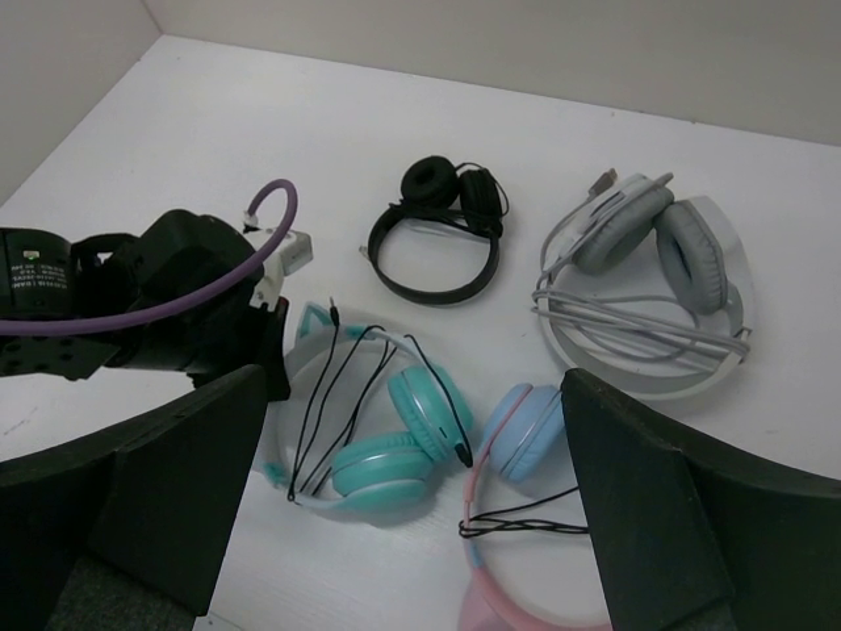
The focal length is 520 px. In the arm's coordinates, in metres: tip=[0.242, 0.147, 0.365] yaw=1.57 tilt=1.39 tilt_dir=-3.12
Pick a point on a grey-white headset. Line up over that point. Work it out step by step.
Grey-white headset: at (588, 329)
Spot straight below the gripper: (480, 526)
Error right in the image ≈ 0.113 m
Error up in the image ≈ 0.179 m
Image right, in the arm's axes = (cos(yaw), sin(yaw)) = (cos(1.57), sin(1.57)) = (0.001, 1.000)
Image up, in the arm's axes = (-sin(yaw), cos(yaw)) = (-1.000, 0.001)
Move = error right * image right + error up * image up = 0.113 * (0.001, 1.000) + 0.179 * (-1.000, 0.001) = (-0.179, 0.113) m
Goal = tip + move = (0.242, 0.147) + (-0.179, 0.113) = (0.063, 0.260) m
Length of the move = sqrt((-0.179)^2 + 0.113^2) = 0.212 m
Lined up already (within 0.02 m)? 0.212 >= 0.02, so no
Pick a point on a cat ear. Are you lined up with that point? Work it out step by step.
Cat ear: at (313, 321)
Spot straight below the gripper: (480, 526)
Error right in the image ≈ -0.163 m
Error up in the image ≈ 0.200 m
Image right, in the arm's axes = (cos(yaw), sin(yaw)) = (cos(1.57), sin(1.57)) = (0.001, 1.000)
Image up, in the arm's axes = (-sin(yaw), cos(yaw)) = (-1.000, 0.001)
Move = error right * image right + error up * image up = -0.163 * (0.001, 1.000) + 0.200 * (-1.000, 0.001) = (-0.200, -0.163) m
Goal = tip + move = (0.242, 0.147) + (-0.200, -0.163) = (0.042, -0.016) m
Length of the move = sqrt((-0.200)^2 + (-0.163)^2) = 0.258 m
Lined up (within 0.02 m)? 0.258 >= 0.02, so no
